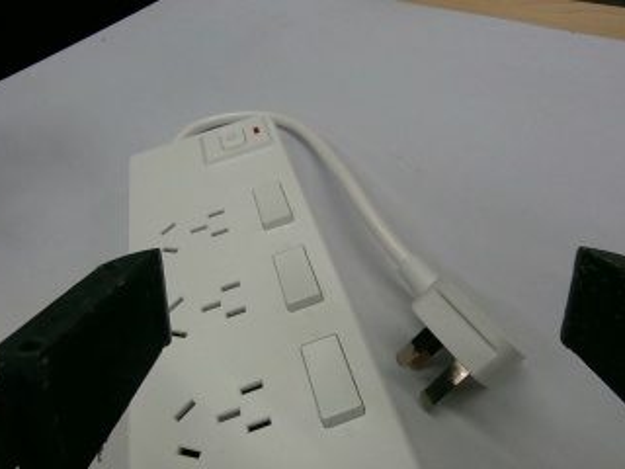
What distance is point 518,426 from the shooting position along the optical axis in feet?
0.460

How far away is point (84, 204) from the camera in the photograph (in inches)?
10.20

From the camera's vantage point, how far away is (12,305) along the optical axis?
0.215 m

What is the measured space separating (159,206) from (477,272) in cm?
15.2

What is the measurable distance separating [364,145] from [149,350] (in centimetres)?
19.2

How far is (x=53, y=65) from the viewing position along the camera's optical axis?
1.319 ft

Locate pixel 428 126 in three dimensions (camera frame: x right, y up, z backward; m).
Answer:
(0.070, 0.065, -0.252)

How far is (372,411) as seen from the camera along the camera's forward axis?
12.8cm

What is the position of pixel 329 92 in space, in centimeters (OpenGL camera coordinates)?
(1.2, 9.8, -29.3)

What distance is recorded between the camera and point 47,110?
344 millimetres

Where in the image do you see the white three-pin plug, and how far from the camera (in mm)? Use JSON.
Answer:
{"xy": [458, 346], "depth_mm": 131}

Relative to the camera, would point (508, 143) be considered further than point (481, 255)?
Yes

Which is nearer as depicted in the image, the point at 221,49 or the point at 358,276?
the point at 358,276

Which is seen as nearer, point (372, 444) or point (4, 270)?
point (372, 444)

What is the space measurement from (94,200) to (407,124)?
0.195m

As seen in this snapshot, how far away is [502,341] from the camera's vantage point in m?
0.125

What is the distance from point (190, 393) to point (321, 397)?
4.5 centimetres

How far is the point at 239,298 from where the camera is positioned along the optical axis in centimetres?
16.4
